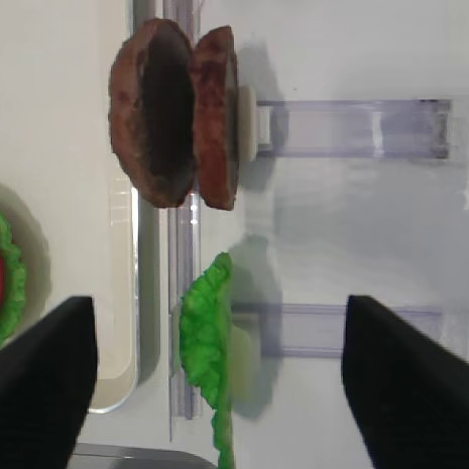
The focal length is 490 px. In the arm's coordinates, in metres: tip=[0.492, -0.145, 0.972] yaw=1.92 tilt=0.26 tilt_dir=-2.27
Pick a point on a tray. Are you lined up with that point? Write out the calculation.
Tray: pixel (1, 98)
Going straight down, the gripper lands at: (257, 221)
Offset right in the picture ~ -0.165 m
Offset up in the picture ~ 0.074 m
Picture right, in the arm's axes = (cos(yaw), sin(yaw)) = (cos(1.92), sin(1.92)) = (-0.342, 0.940)
Picture up, in the arm's axes = (-sin(yaw), cos(yaw)) = (-0.940, -0.342)
Move = offset right * picture right + offset up * picture up = -0.165 * (-0.342, 0.940) + 0.074 * (-0.940, -0.342) = (-0.013, -0.180) m
Goal = tip + move = (0.492, -0.145) + (-0.013, -0.180) = (0.479, -0.325) m
Distance to move = sqrt((-0.013)**2 + (-0.180)**2) = 0.180 m
Lined up (within 0.02 m)? 0.180 >= 0.02, so no
